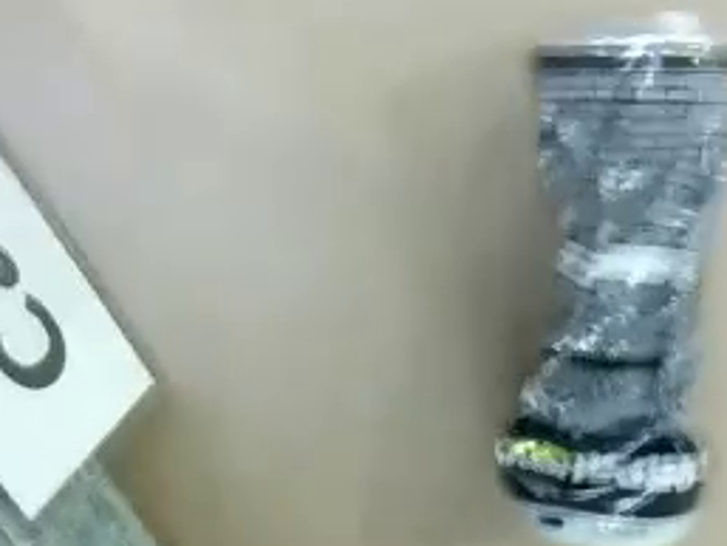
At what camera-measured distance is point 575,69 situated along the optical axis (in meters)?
0.236

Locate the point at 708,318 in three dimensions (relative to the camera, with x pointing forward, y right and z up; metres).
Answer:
(0.295, 0.103, -0.012)

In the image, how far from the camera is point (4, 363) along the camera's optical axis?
22.8cm

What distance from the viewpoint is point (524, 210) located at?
285mm

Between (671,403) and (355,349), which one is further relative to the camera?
(355,349)

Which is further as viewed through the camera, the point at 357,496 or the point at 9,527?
the point at 357,496

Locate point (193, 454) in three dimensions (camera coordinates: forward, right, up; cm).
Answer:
(29.1, -4.9, -5.2)

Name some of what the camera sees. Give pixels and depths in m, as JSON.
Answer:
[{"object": "patterned can", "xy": [620, 298], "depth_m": 0.250}]

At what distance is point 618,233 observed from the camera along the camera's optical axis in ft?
0.805

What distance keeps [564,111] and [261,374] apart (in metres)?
0.113

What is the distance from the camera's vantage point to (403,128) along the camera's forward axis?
0.278m

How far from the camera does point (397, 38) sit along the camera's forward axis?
0.273 meters

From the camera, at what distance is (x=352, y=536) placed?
0.300m

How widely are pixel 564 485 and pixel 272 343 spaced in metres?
0.090

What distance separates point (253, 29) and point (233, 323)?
81mm

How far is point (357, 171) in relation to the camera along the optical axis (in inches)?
10.99

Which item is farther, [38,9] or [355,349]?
[355,349]

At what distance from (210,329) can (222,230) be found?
2.8cm
